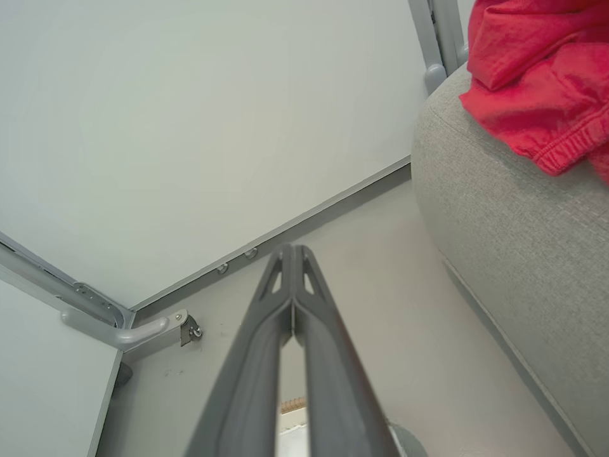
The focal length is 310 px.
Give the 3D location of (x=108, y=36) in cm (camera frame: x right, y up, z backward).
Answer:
(-31.6, 31.1, -46.7)

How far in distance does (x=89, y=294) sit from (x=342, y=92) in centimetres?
79.5

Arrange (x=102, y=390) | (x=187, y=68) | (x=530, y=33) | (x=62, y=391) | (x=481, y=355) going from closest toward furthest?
(x=530, y=33), (x=481, y=355), (x=187, y=68), (x=62, y=391), (x=102, y=390)

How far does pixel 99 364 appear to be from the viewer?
26.74 inches

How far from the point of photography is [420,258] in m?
0.612

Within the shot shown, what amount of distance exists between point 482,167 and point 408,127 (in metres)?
0.425

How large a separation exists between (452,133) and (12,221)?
0.853 m

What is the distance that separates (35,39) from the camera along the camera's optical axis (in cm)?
44.5

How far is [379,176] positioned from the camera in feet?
2.388

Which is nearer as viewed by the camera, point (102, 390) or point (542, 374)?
point (542, 374)

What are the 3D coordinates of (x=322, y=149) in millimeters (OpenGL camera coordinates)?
(38, 167, -662)

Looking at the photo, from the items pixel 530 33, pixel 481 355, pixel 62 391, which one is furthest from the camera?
pixel 62 391

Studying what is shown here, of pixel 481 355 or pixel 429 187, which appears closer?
pixel 429 187

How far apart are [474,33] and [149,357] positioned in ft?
3.042

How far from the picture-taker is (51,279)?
704 millimetres

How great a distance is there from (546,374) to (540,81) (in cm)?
25.3

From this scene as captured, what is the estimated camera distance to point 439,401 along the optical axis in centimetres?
44.8

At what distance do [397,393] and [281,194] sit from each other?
1.460 feet

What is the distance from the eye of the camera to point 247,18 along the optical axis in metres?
0.494

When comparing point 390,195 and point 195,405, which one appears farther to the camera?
point 390,195

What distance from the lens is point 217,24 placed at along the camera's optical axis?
1.612 ft

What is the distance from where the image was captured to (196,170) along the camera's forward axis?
63.6 centimetres

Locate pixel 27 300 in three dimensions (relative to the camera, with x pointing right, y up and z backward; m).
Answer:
(-0.579, -0.152, -0.595)
